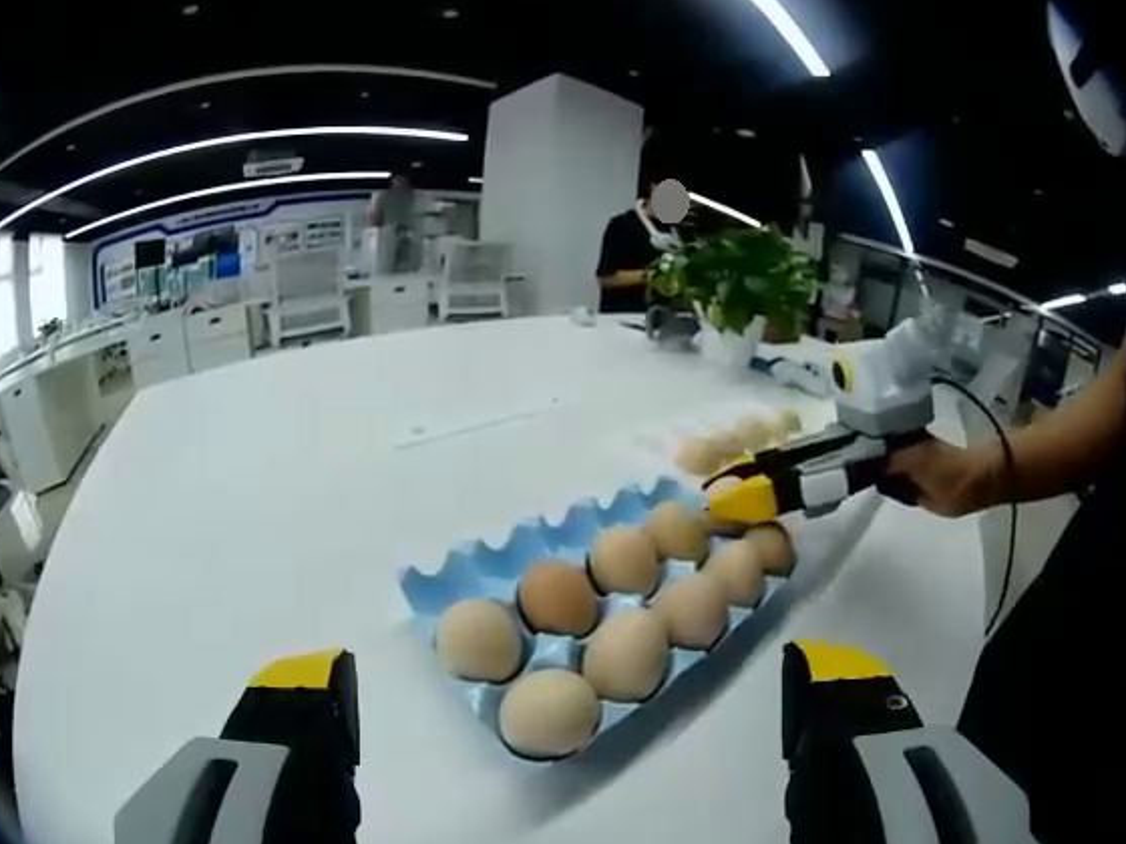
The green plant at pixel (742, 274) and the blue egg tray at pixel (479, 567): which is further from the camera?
green plant
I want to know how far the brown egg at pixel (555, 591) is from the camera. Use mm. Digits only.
211
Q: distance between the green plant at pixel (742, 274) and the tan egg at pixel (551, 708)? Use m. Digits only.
0.845
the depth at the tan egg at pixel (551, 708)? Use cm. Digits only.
15.0
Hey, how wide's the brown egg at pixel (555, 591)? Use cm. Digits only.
4.0
